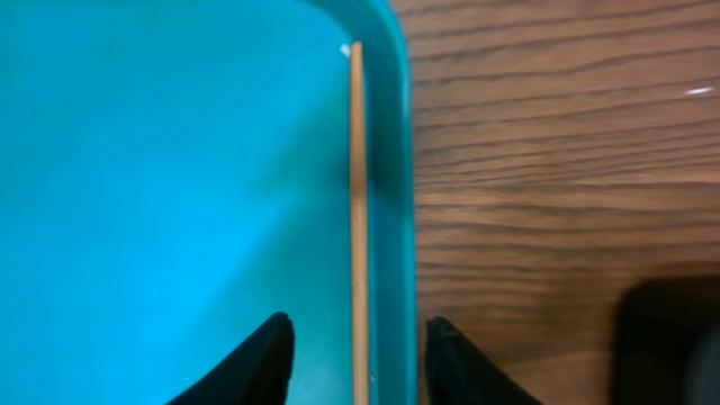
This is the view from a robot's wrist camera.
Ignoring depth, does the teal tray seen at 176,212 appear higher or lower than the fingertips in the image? higher
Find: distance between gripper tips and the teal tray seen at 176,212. ~0.093 m
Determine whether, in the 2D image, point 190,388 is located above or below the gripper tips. below
